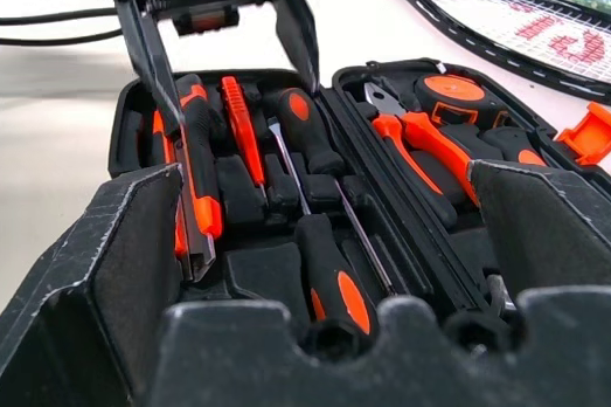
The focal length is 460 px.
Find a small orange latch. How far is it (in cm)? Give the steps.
Position in the image: (601, 129)
Edges: (580, 121), (610, 151)
Size in pixels = √((610 − 580)² + (151 − 121)²) = 42 px
Real size ≈ 2.6 cm
Distance = focal length × real size ÷ size in pixels = 460 × 2.6 ÷ 42 = 28.5 cm
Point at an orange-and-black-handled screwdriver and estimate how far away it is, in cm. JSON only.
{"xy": [240, 119], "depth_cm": 29.1}
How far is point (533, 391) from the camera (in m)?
0.041
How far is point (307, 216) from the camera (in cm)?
23.7
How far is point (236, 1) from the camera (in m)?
0.250
